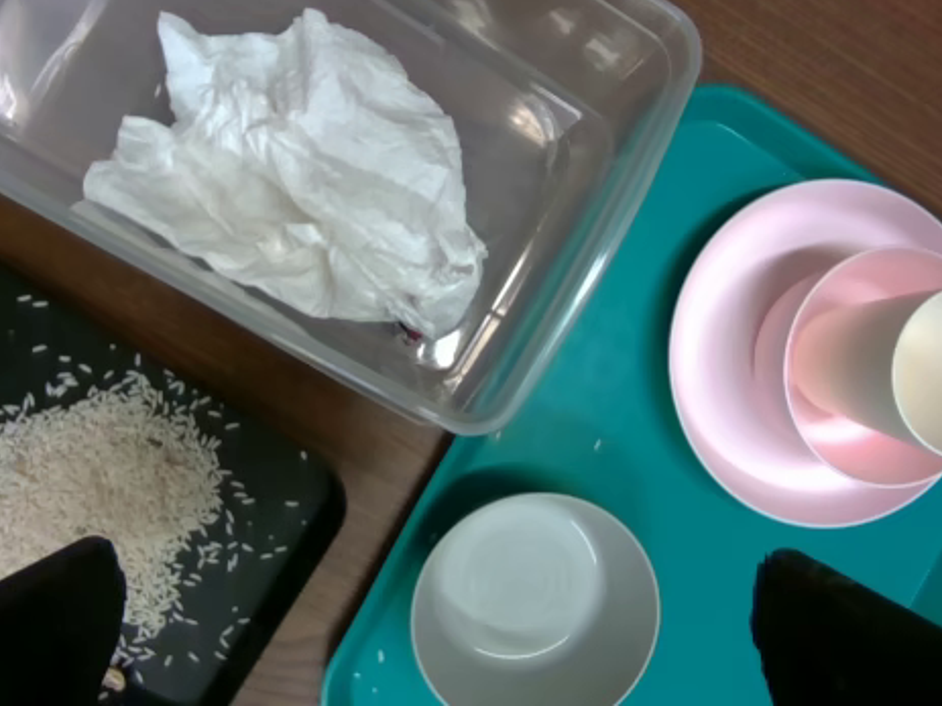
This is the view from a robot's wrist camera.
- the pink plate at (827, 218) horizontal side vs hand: right
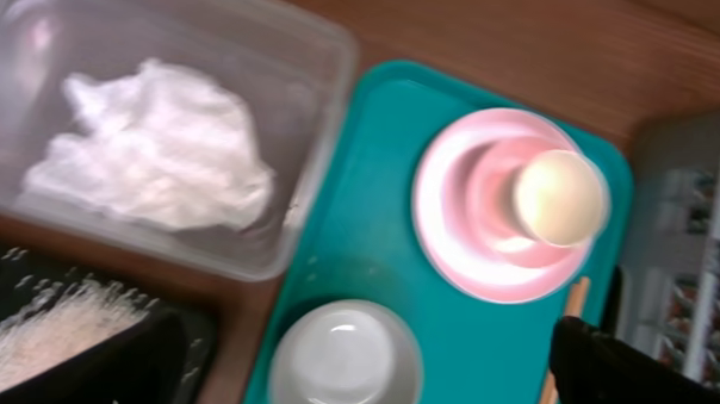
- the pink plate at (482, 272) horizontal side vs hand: right
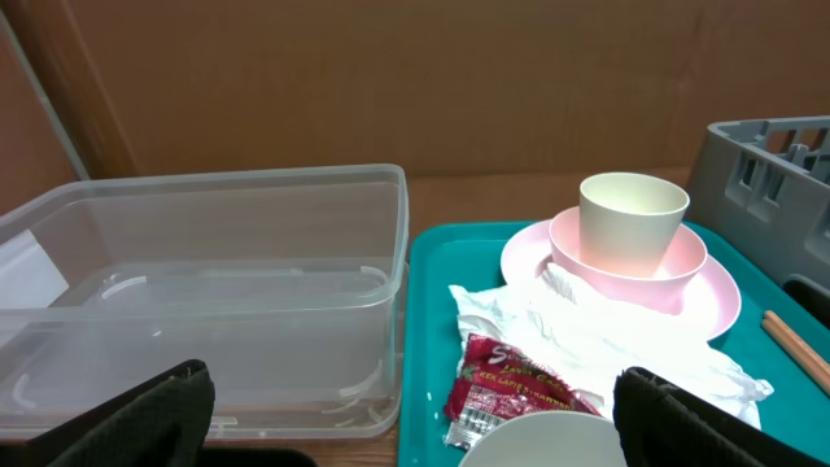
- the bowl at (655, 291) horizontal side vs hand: right
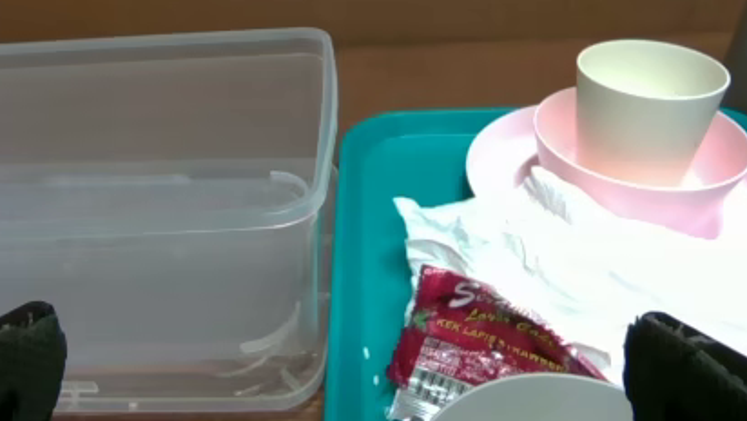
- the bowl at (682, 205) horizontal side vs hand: right
